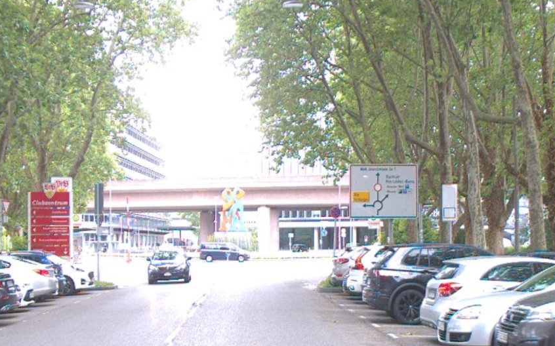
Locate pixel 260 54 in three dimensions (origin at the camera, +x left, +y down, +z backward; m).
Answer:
(0.67, -4.43, -42.15)

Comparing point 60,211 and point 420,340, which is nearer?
point 420,340

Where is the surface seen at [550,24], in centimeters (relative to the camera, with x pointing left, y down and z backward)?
(-1302, -675, -5104)

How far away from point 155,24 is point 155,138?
6346 millimetres

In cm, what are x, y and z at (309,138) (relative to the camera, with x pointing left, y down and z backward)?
(-172, -175, -5671)

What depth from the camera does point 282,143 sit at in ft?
163

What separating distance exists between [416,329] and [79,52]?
2734 centimetres

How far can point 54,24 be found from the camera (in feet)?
132

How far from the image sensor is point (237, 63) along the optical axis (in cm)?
4693

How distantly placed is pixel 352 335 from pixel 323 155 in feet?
118

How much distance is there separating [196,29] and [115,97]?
547 cm

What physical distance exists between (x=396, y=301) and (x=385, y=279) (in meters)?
0.57

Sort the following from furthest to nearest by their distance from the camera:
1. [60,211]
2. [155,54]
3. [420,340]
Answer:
[155,54], [60,211], [420,340]

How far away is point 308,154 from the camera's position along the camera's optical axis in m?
55.0

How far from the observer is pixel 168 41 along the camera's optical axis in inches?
2221

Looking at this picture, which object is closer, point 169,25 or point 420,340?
point 420,340

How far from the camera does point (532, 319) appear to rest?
39.5ft

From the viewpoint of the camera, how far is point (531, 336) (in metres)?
12.0

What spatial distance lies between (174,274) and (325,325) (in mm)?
25217

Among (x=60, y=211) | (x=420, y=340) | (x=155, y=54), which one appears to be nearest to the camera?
(x=420, y=340)

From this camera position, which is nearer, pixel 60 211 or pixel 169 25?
pixel 60 211

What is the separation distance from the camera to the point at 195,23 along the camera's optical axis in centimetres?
5899

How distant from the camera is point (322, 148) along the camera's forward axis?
58.7 metres
